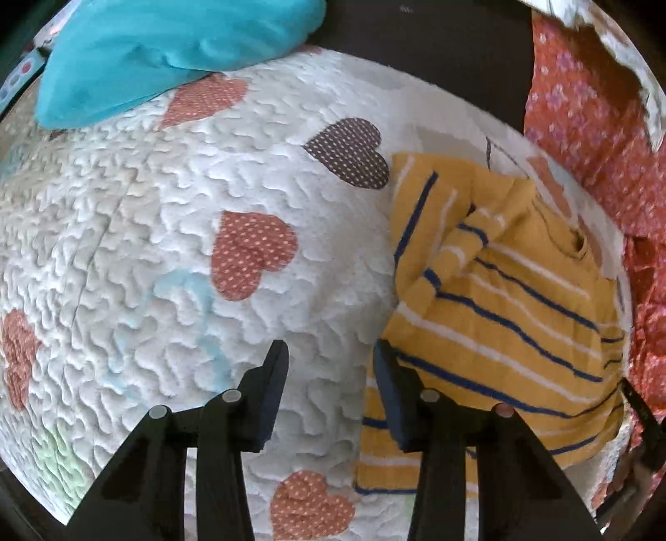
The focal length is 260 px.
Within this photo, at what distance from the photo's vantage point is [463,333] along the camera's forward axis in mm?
124

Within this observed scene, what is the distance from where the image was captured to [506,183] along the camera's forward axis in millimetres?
174

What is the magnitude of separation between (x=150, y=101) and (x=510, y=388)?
40.0 centimetres

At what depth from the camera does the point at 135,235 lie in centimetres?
14.3

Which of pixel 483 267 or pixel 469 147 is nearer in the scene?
pixel 483 267

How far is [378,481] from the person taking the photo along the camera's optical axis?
0.342ft

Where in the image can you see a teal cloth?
(167, 50)

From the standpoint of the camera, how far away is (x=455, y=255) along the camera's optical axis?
0.14 m

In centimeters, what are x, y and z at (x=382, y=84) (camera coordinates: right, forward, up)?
(6.1, 23.4, 23.1)

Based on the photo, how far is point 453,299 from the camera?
0.13 meters

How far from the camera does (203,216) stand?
0.16m

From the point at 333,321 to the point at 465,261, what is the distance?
3.45 inches

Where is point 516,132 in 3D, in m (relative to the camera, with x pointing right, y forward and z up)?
(0.297, 0.277, 0.236)

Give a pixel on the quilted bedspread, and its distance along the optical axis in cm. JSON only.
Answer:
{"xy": [187, 187], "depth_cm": 16.2}

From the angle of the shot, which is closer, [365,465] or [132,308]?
[365,465]

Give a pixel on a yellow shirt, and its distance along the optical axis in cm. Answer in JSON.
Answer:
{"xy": [500, 300], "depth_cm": 13.5}

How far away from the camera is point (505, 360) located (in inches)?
4.65

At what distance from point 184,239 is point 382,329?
5.66 inches

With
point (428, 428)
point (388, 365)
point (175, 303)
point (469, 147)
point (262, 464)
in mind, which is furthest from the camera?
point (469, 147)

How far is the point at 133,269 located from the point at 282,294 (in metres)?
0.11
